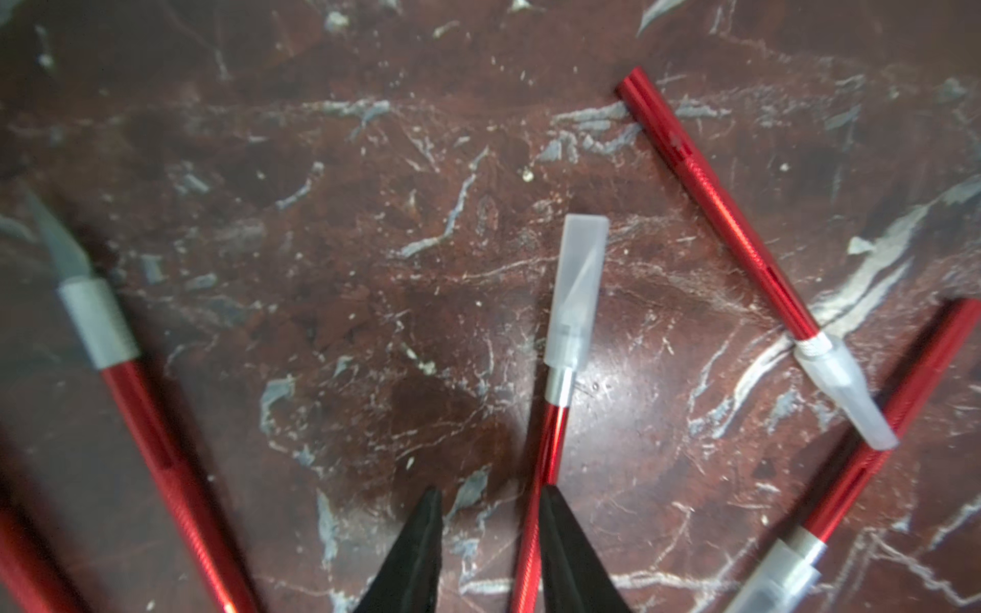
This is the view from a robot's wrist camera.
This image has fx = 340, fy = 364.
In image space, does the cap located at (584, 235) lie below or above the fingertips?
above
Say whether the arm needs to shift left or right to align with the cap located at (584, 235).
right
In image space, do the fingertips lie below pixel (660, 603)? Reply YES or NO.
NO
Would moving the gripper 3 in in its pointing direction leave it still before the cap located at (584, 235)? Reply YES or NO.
NO
